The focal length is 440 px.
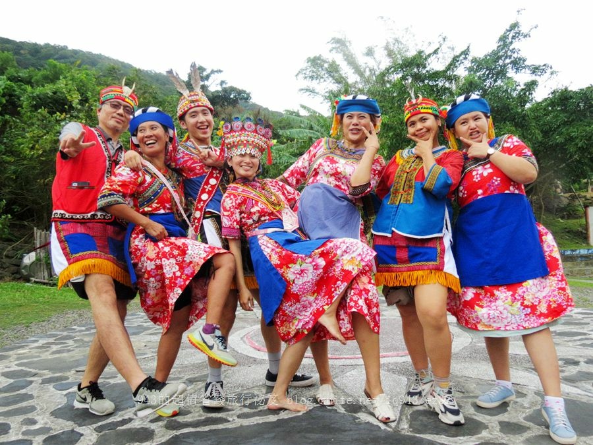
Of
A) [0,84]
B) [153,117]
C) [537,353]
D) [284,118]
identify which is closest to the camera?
[537,353]

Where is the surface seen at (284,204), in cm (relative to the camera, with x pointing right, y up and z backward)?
(-8, 13, -302)

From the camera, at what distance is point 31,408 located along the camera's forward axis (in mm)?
2928

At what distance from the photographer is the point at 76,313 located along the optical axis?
743 cm

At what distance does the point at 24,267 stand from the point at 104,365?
419 inches

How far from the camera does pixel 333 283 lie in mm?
2506

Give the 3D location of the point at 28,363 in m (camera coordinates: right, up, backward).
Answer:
(-2.56, -1.35, -4.23)

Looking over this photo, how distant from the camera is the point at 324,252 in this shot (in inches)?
100

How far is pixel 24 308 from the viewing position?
7.68m

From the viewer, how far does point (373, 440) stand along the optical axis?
2.17m

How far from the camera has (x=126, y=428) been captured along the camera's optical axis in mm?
2490

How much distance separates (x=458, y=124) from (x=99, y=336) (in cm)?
255

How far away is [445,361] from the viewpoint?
8.16 feet

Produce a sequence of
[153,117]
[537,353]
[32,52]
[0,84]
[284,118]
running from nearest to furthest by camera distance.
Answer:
[537,353], [153,117], [0,84], [284,118], [32,52]

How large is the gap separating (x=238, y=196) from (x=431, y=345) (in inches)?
58.1

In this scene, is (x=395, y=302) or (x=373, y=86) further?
(x=373, y=86)

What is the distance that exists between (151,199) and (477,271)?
2.01 m

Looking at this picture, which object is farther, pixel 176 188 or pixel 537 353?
pixel 176 188

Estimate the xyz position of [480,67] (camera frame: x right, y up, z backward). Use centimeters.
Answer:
(559, 470, -1347)

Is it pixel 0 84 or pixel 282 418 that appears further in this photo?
pixel 0 84

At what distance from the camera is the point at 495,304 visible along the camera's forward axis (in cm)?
249

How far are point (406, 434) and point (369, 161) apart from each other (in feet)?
4.95

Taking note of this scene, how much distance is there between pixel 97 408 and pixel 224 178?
1676mm
